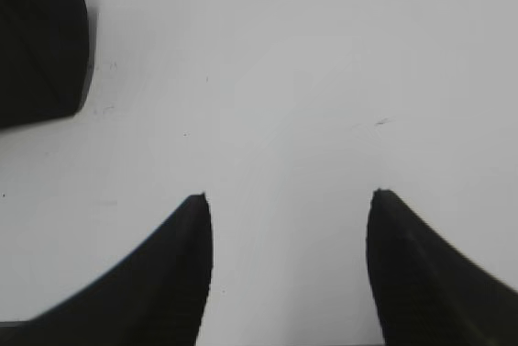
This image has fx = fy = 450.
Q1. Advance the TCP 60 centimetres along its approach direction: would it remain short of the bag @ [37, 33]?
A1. no

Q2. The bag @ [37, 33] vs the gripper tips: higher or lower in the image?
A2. higher

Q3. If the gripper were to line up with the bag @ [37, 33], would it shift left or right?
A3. left

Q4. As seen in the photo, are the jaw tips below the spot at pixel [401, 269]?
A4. no

